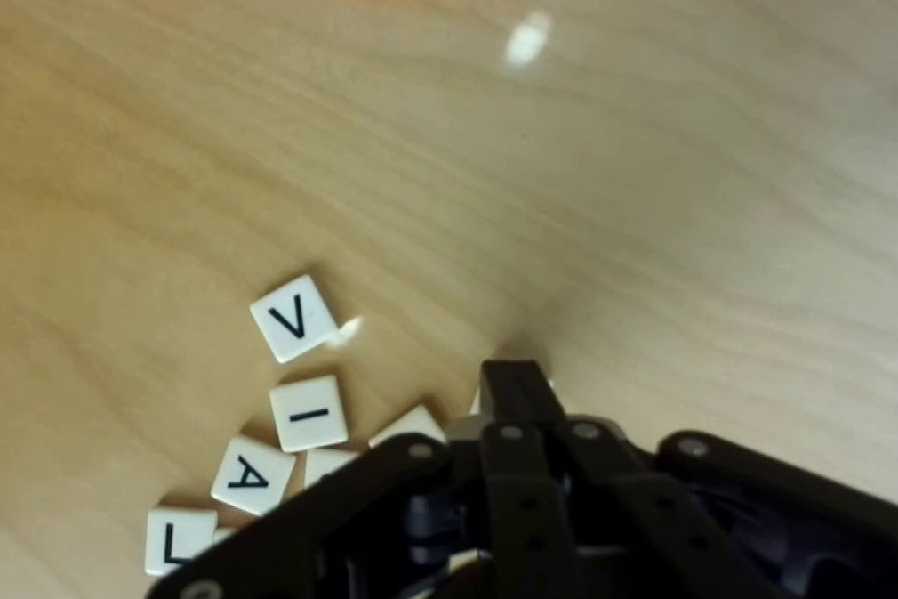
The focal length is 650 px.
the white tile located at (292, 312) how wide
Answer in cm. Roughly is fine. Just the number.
2

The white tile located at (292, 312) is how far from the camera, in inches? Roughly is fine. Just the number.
7

